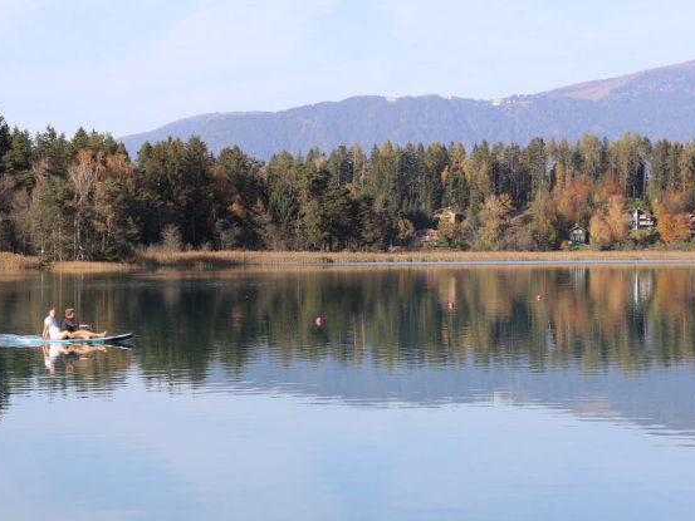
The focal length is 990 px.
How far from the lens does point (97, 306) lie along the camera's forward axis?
165ft

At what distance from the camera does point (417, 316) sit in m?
44.0

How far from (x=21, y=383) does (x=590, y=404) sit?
13943 mm

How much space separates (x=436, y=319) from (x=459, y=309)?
545 centimetres

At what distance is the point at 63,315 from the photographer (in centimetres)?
4469

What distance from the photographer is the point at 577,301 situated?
53.0 metres

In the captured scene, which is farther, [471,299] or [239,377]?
[471,299]

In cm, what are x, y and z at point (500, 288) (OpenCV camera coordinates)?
(1011, 183, 6604)

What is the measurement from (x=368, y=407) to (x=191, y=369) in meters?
7.43

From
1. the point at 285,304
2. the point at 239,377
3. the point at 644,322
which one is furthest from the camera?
the point at 285,304

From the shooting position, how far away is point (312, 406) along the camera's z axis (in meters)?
22.0

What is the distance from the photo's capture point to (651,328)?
39.0 m

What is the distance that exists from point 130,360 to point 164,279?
163 ft

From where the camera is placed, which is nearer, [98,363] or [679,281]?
[98,363]

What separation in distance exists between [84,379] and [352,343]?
35.1ft

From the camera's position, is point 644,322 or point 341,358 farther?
point 644,322

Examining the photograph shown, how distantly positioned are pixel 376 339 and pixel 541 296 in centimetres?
2300

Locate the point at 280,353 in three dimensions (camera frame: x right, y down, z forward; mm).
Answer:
(-2089, 2914, 31050)

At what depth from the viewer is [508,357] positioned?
30131 millimetres

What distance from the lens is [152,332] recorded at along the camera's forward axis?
37.8 m

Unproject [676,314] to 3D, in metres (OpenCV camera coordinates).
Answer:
(14.81, 2.43, 45.34)

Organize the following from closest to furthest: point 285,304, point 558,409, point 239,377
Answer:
point 558,409 → point 239,377 → point 285,304

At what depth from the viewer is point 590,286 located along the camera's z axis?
2684 inches
